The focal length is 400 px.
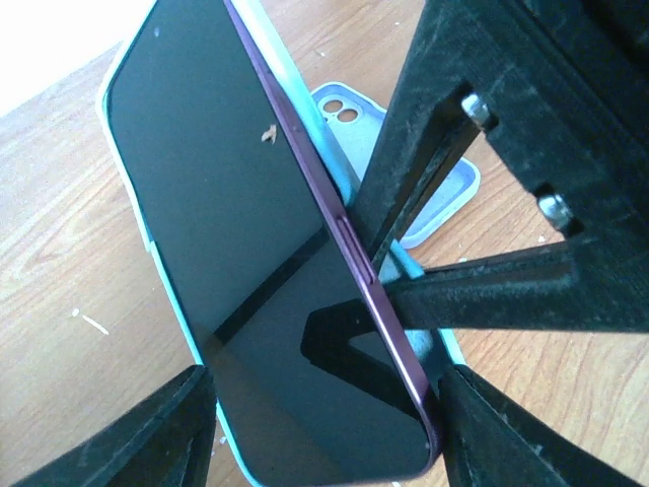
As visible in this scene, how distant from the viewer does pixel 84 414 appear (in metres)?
0.22

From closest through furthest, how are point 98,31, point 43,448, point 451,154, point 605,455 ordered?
point 451,154 → point 605,455 → point 43,448 → point 98,31

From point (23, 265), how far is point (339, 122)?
25.3cm

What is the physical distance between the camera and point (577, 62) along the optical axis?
52 mm

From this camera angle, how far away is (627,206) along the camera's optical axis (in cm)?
5.3

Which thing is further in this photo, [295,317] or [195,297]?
[195,297]

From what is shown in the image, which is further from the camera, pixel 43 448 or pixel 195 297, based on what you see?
pixel 43 448

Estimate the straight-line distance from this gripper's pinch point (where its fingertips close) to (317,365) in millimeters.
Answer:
6

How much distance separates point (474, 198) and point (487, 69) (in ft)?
0.68

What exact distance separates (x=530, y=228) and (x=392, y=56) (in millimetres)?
198

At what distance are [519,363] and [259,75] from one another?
0.18 m

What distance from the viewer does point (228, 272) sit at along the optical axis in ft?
0.38

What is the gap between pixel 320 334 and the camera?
0.10 metres

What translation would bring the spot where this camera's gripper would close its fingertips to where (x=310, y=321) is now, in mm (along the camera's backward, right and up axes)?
(-3, -4, 16)

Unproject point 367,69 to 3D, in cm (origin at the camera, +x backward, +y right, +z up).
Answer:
(-33.8, 4.0, 15.0)

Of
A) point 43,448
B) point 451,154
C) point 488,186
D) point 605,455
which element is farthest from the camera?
point 488,186

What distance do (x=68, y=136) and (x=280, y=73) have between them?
0.34 m

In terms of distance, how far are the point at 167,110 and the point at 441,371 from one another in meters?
0.11

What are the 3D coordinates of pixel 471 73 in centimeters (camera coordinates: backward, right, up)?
(-6.2, 2.4, 2.7)

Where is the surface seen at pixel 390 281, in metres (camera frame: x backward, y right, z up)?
(-0.097, 0.017, -0.009)

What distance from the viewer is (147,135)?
0.13 m

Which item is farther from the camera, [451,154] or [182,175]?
[182,175]

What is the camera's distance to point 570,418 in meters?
0.18

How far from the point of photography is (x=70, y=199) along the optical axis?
309mm

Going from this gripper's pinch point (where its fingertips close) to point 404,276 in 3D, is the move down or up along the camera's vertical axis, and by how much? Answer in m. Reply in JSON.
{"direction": "up", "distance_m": 0.027}

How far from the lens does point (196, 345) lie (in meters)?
0.13

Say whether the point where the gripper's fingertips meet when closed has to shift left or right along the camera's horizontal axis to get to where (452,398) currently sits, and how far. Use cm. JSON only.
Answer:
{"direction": "right", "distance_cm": 2.7}
